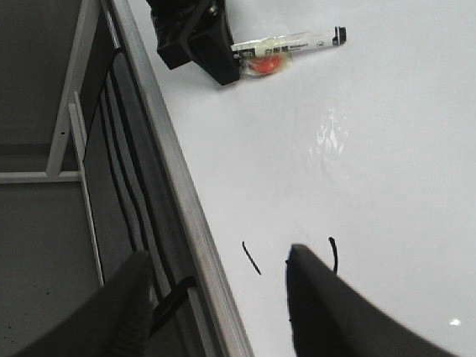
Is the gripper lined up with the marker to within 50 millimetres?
No
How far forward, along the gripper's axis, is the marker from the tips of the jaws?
295 millimetres
